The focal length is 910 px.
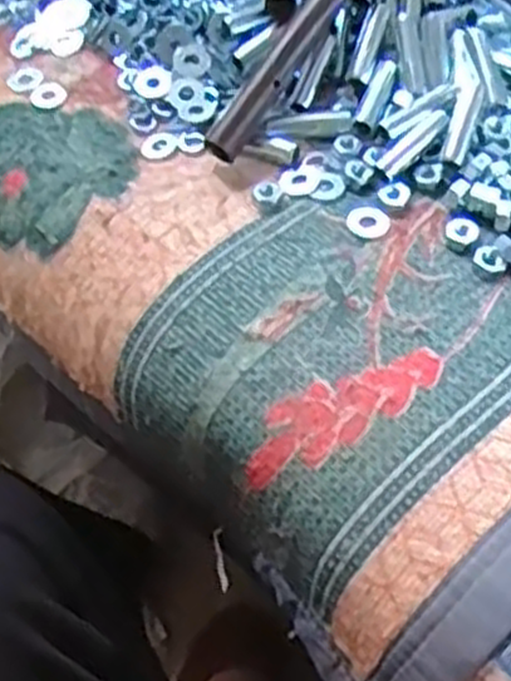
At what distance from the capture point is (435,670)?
320mm

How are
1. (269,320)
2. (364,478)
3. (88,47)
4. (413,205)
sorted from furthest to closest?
(88,47) → (413,205) → (269,320) → (364,478)

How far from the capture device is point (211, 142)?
41.6 centimetres

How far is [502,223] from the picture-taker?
1.305 feet

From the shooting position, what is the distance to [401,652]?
1.074ft

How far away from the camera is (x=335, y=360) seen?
363mm

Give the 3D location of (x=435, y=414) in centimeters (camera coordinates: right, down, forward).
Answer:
(6.9, 2.8, 35.0)

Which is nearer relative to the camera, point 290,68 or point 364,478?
point 364,478

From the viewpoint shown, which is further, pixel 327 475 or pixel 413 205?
pixel 413 205

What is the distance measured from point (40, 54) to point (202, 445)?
24.9cm

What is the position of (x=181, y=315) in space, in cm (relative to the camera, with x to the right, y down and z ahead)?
(-3.2, -1.1, 38.4)

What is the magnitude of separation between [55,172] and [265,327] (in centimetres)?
14.1

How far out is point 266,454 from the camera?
1.166ft

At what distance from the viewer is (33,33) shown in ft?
1.64

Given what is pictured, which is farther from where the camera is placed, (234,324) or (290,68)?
(290,68)

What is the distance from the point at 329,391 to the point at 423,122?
15.2 centimetres

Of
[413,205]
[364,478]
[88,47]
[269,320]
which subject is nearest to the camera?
[364,478]

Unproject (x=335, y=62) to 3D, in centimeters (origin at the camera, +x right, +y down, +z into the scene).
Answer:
(4.1, -14.1, 45.6)

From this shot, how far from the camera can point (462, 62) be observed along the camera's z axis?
443mm

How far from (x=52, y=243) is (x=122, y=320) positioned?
58 mm

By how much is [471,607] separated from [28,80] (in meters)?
0.34

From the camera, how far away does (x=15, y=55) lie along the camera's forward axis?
0.49 metres

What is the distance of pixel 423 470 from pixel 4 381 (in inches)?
18.81
